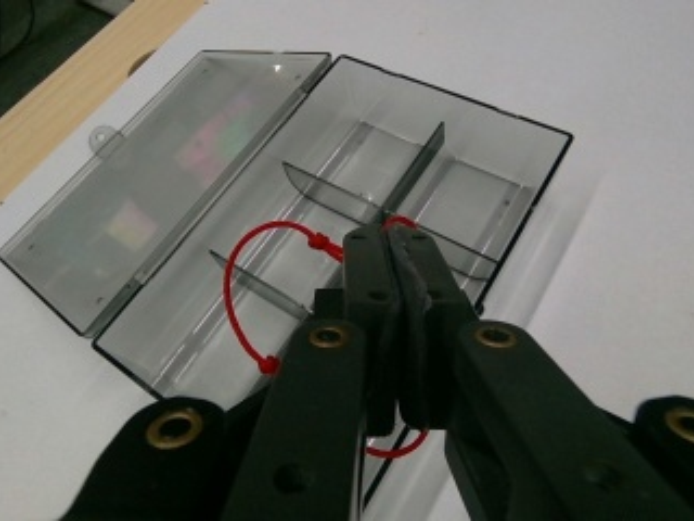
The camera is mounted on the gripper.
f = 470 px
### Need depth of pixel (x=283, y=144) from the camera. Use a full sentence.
From the lens, pixel (x=283, y=144) is about 237 mm away.

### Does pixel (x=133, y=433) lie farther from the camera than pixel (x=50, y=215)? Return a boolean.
False

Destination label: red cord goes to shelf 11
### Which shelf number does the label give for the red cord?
Shelf 11

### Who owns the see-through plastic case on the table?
Can't tell from the photo

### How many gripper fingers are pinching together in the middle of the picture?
Two gripper fingers are pinching together.

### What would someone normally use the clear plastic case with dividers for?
Storing and sorting small items

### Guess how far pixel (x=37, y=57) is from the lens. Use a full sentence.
The z-distance from the camera to pixel (x=37, y=57) is 1562 mm.

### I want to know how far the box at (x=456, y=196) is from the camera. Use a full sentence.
From the viewpoint of this photo, the box at (x=456, y=196) is 240 mm away.

